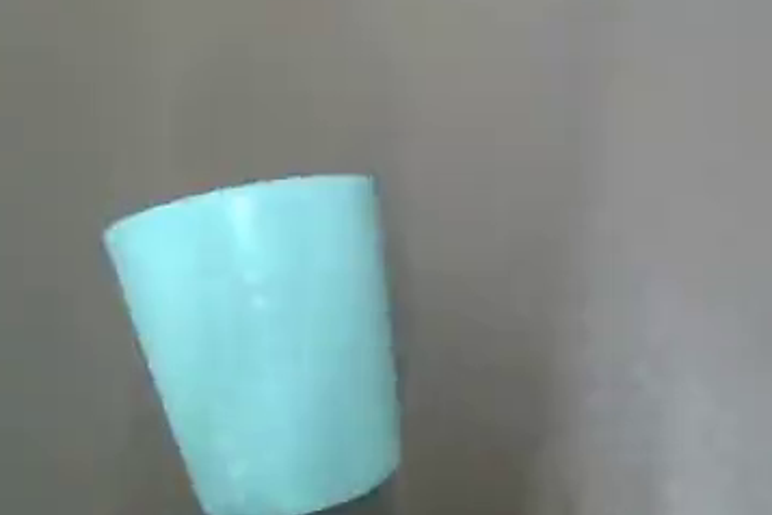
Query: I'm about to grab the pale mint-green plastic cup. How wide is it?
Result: 6.4 centimetres
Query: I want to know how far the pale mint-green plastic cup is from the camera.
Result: 21.1 centimetres
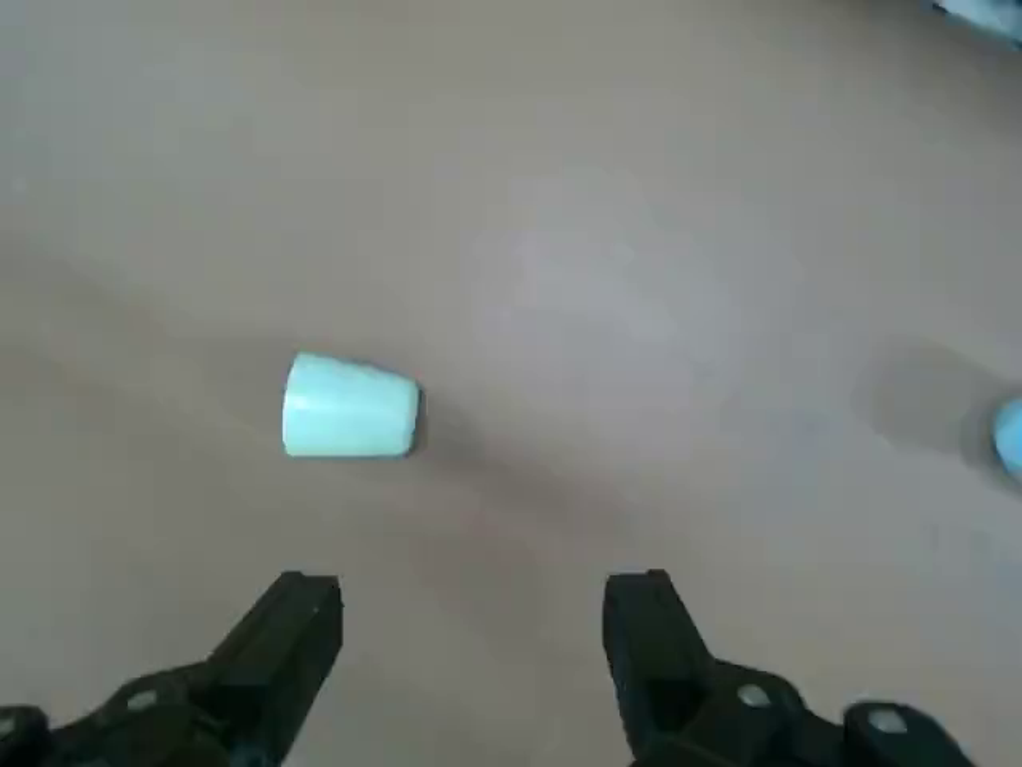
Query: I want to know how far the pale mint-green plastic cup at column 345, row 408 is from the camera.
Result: 42.6 centimetres
